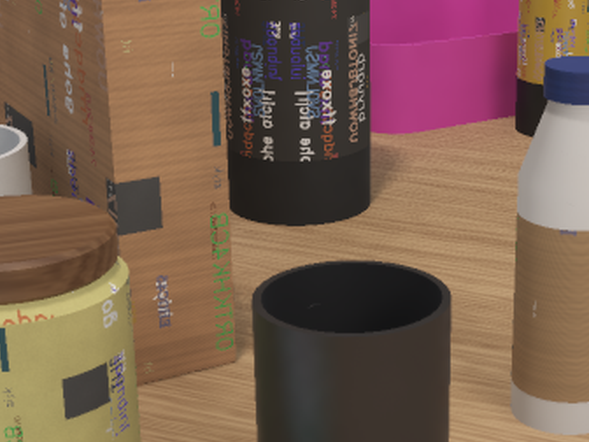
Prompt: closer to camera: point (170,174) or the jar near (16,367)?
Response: the jar near (16,367)

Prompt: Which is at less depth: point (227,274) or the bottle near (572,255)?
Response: the bottle near (572,255)

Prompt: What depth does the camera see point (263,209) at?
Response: 835 millimeters

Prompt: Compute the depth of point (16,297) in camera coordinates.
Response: 483 millimeters

